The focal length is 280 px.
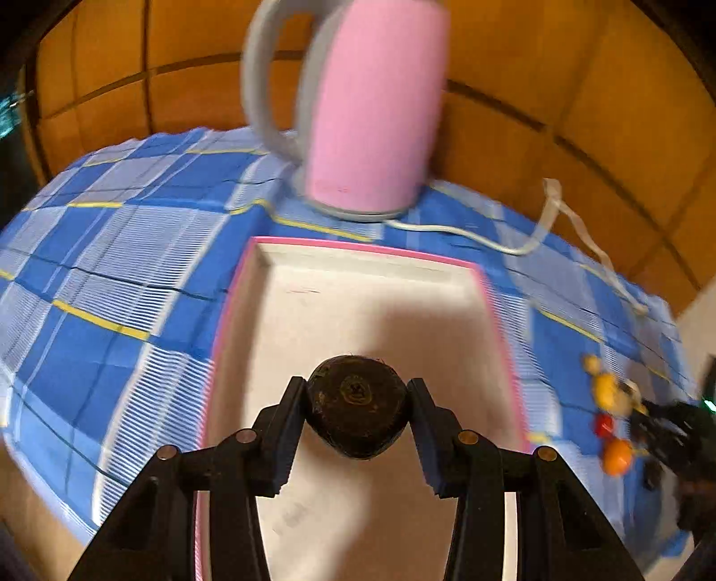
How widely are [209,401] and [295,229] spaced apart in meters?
0.177

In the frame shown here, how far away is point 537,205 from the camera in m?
0.372

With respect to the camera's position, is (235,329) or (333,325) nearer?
(235,329)

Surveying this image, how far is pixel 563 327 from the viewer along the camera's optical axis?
24.7 cm

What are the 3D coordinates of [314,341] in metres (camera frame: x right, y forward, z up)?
(-0.028, 0.184, -0.020)

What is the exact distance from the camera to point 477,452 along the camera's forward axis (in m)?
0.066

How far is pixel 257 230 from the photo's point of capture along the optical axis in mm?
229

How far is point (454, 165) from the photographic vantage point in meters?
0.367

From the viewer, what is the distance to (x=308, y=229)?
0.821 feet

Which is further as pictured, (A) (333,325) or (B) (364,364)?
(A) (333,325)

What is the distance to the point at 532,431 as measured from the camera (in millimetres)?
164

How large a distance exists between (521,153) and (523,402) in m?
0.366

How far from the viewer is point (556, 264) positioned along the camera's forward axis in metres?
0.319

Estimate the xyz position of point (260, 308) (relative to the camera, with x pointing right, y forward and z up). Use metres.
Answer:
(-0.068, 0.190, 0.002)

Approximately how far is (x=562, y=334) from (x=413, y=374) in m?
0.199

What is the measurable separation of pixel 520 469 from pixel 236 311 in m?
0.167

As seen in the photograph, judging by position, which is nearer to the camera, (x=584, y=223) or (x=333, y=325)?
(x=333, y=325)

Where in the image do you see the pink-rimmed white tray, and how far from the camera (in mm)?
(475,268), 215 mm
